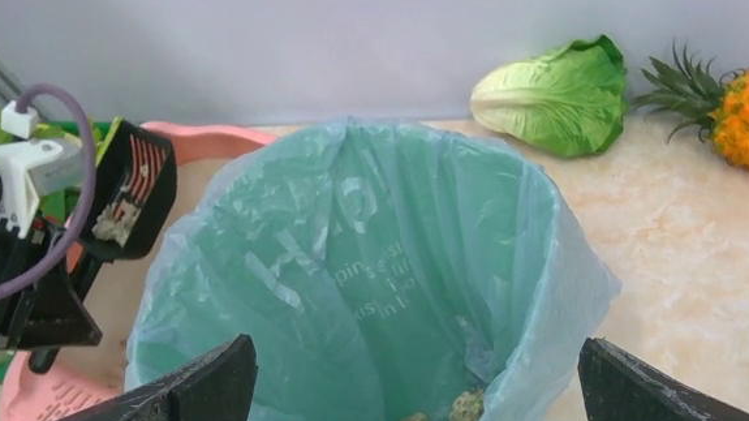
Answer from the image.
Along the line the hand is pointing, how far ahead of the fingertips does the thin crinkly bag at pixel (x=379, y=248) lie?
7.9 inches

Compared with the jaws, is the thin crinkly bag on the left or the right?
left

